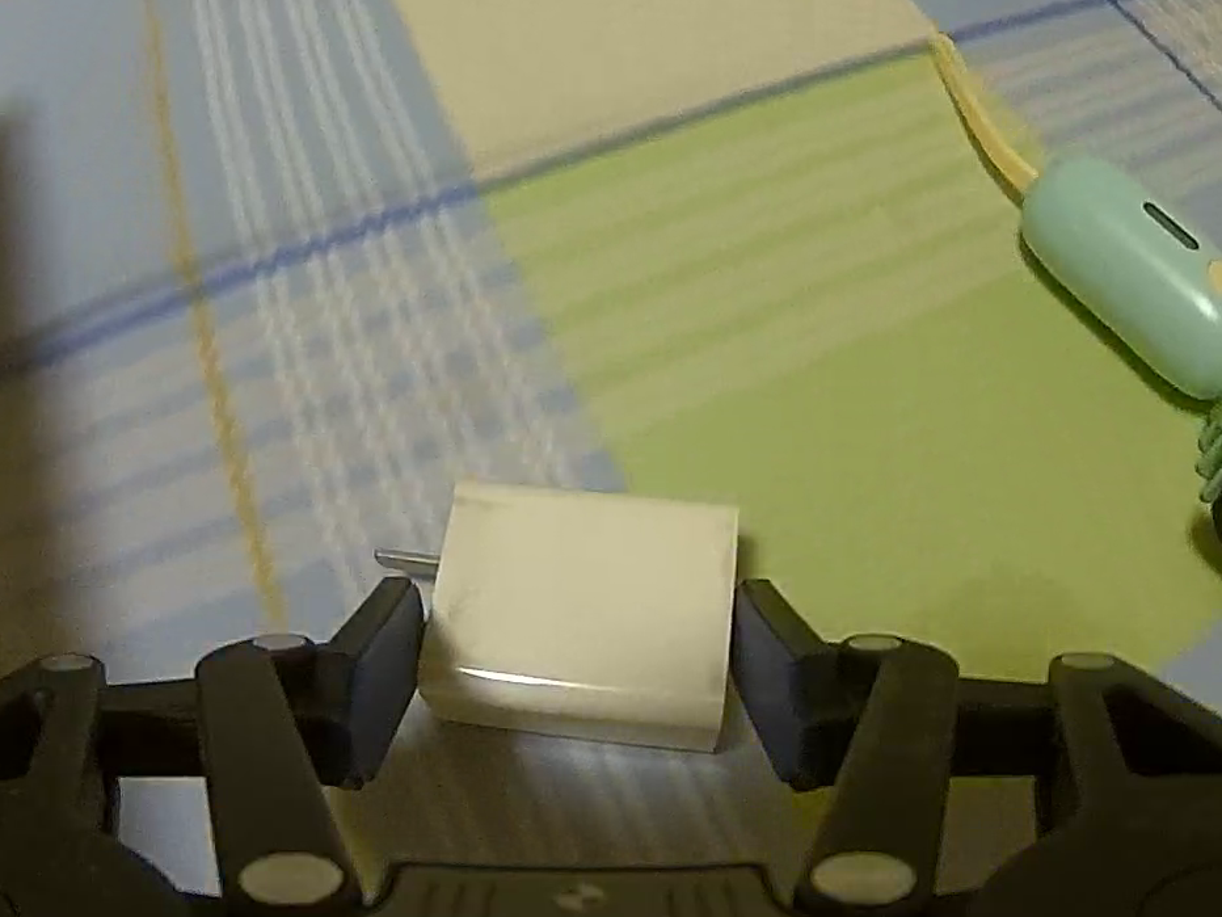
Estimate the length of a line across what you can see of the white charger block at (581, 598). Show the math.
True size ≈ 4.1 cm
Edge pixels: (568, 738), (592, 494)
Size in pixels = √((592 − 568)² + (738 − 494)²) = 245 px
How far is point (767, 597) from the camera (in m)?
0.140
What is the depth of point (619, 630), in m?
0.148
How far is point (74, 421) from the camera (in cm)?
20.9
